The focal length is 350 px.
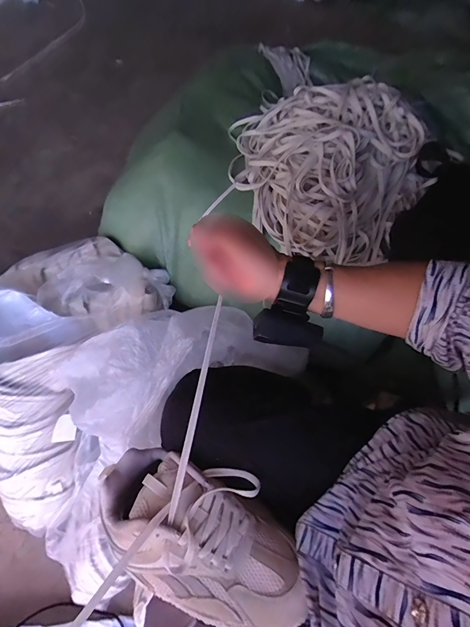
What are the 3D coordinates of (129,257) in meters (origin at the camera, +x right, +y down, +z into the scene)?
(-0.209, -0.111, 0.683)

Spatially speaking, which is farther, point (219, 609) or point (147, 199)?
point (147, 199)

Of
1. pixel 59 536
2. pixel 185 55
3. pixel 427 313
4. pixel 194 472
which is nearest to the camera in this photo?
pixel 427 313

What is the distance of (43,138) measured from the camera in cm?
120.3

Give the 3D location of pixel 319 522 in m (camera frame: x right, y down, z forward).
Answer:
(0.087, 0.215, 0.356)

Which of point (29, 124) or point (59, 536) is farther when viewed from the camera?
point (29, 124)

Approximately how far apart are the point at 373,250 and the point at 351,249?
4.0 centimetres

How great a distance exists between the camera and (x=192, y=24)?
1373 millimetres

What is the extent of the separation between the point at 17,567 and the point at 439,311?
88.5 cm

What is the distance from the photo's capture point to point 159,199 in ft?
2.283

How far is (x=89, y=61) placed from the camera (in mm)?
1468

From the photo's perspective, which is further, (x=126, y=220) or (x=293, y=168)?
(x=126, y=220)

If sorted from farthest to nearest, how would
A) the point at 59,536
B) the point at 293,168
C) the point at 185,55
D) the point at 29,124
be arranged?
the point at 185,55
the point at 29,124
the point at 59,536
the point at 293,168

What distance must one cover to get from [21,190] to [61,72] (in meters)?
0.701

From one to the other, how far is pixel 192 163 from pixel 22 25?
172.0cm

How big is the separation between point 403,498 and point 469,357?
0.144m

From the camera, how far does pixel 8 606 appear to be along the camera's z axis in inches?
25.60

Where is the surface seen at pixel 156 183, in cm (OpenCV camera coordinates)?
(-16.0, -26.5, 70.3)

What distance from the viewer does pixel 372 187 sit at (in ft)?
1.907

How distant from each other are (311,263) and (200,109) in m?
0.541

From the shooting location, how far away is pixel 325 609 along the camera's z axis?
0.309 meters

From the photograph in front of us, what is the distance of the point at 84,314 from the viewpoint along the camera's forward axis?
68.4cm

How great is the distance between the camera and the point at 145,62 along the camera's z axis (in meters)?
1.462
